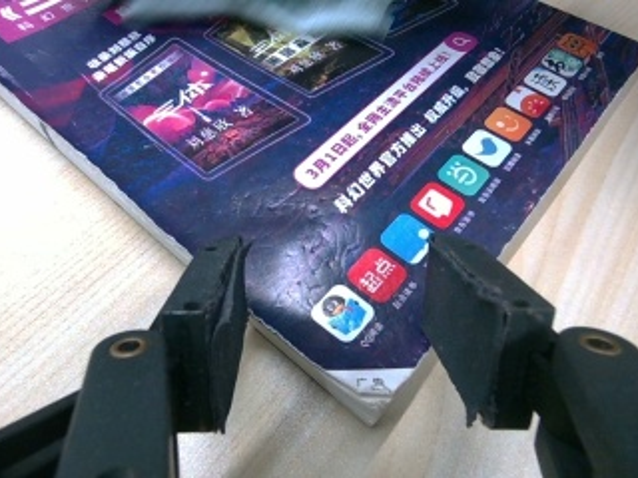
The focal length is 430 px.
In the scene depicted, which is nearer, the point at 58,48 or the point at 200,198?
the point at 200,198

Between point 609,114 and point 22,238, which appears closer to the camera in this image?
point 22,238

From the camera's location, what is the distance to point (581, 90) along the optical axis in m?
0.159

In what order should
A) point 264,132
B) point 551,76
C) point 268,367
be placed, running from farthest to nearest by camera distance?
1. point 551,76
2. point 264,132
3. point 268,367

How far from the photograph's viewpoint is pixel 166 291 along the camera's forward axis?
12.2 centimetres

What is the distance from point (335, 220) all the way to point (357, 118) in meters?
0.042

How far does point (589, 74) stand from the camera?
0.164 meters

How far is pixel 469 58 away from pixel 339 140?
67 millimetres

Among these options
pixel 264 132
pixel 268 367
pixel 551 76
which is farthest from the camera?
pixel 551 76

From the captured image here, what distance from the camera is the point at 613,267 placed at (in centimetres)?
13.3

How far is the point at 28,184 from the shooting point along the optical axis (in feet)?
0.455

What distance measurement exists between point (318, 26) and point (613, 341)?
0.153 metres

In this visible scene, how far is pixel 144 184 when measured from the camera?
128 mm

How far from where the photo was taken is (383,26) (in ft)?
0.570

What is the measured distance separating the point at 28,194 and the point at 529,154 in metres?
0.163

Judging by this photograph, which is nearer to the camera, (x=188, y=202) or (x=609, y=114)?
(x=188, y=202)

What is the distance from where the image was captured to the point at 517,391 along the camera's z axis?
69 millimetres

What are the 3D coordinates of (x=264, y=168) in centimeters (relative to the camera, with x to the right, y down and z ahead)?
(-1.7, -2.2, 13.4)

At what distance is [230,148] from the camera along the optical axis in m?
0.137

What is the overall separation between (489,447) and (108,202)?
0.425ft

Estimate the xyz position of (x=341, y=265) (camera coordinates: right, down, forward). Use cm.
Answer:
(0.6, 0.7, 11.8)

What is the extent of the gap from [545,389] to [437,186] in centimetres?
7.9

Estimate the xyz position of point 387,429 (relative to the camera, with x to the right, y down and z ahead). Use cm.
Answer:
(1.7, 4.7, 10.7)
